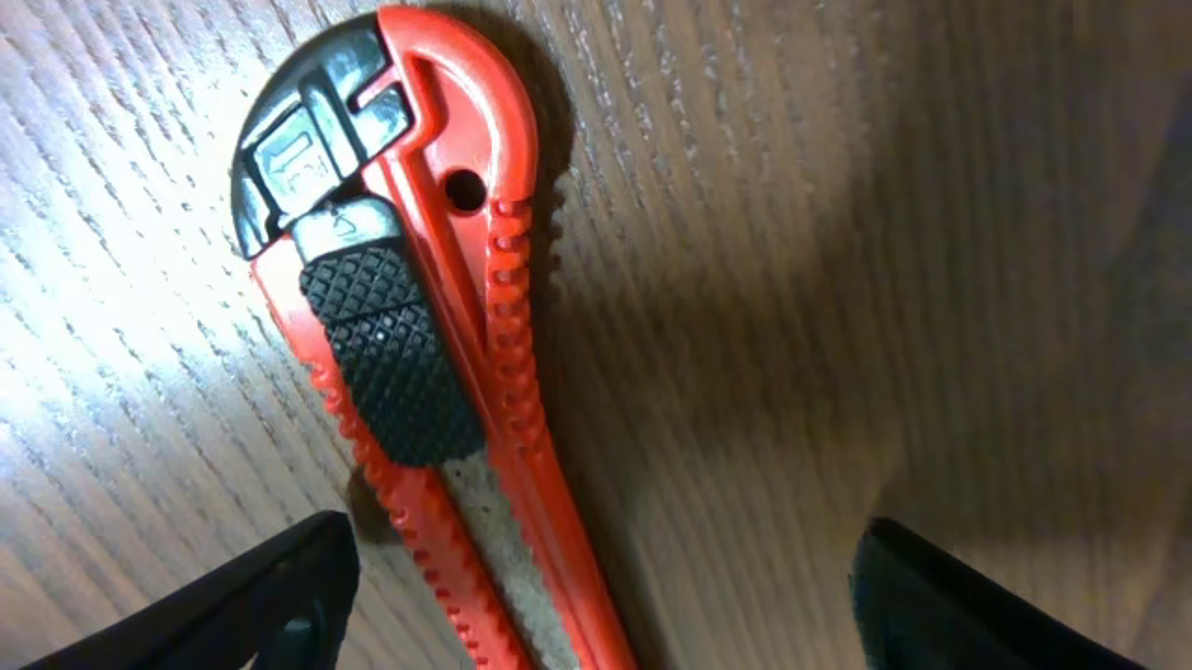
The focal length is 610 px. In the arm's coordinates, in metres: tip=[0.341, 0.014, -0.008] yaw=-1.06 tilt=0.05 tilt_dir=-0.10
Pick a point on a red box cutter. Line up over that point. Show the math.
Red box cutter: at (386, 149)
Spot straight below the gripper: (594, 550)
Offset right in the picture: about -0.024 m
Offset up in the picture: about 0.060 m
Picture right, in the arm's axes = (cos(yaw), sin(yaw)) = (cos(-1.06), sin(-1.06)) = (0.489, -0.872)
Picture up, in the arm's axes = (-sin(yaw), cos(yaw)) = (0.872, 0.489)
Move = offset right * picture right + offset up * picture up = -0.024 * (0.489, -0.872) + 0.060 * (0.872, 0.489) = (0.041, 0.050) m
Target = tip + move = (0.341, 0.014) + (0.041, 0.050) = (0.382, 0.064) m
Distance to move = sqrt(0.041^2 + 0.050^2) = 0.065 m
Lined up to begin with (within 0.02 m)? 0.065 >= 0.02, so no
